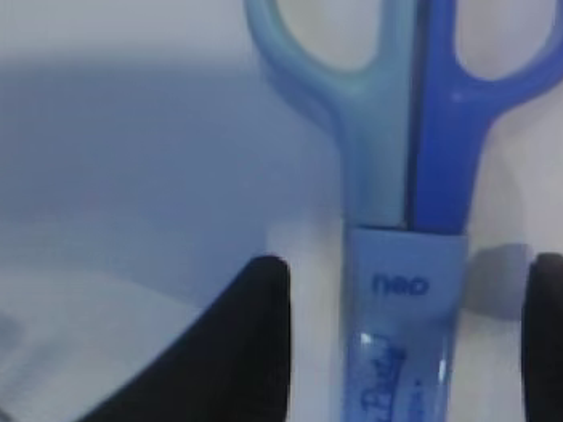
Query: Fingertips: closer than 2 cm to the blue scissors at x=416, y=113?
Result: No
